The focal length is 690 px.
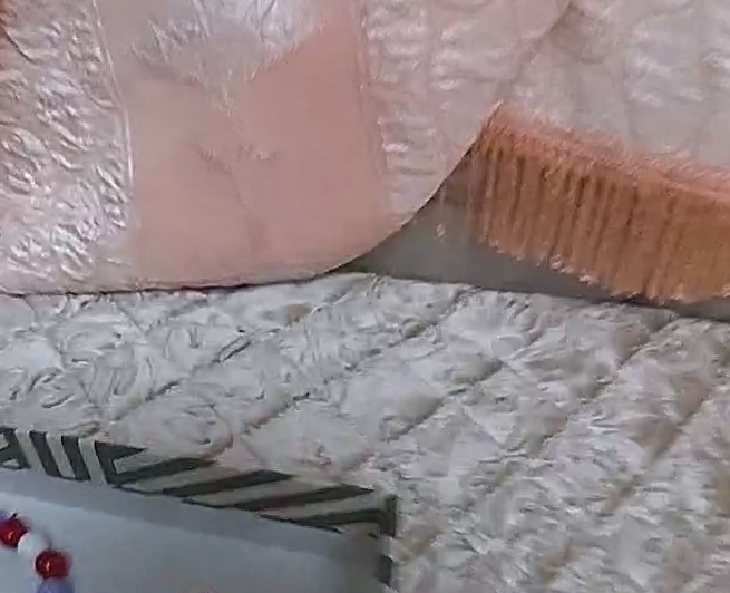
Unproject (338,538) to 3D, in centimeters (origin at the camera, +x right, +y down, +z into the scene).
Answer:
(-0.6, 6.5, 17.8)

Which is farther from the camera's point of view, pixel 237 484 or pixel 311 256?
pixel 311 256

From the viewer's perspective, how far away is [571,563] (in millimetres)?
195

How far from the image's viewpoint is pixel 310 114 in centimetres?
22.7

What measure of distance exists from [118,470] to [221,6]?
15.6 cm

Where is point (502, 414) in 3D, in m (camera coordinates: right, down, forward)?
(0.049, 0.039, 0.237)

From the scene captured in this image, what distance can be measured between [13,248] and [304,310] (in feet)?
0.43

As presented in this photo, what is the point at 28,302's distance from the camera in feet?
0.92

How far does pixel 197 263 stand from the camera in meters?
0.27

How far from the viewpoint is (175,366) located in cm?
24.9

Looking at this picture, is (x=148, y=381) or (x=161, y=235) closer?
(x=148, y=381)

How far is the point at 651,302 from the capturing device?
0.29 meters

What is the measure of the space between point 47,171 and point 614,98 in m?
0.22

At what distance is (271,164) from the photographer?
0.24 metres

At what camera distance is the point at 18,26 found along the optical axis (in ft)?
0.78

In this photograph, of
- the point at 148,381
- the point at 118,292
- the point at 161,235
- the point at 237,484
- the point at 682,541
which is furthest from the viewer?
the point at 118,292

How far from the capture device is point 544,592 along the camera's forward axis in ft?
0.61

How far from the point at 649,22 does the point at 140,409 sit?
22.1 centimetres

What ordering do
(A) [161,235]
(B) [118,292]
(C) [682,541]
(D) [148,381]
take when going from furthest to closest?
(B) [118,292] > (A) [161,235] > (D) [148,381] > (C) [682,541]

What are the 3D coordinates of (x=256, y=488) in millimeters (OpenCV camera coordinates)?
(-27, 49, 171)

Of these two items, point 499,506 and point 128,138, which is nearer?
point 499,506

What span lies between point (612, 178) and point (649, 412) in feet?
0.28

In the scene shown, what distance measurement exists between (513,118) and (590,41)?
3.9cm
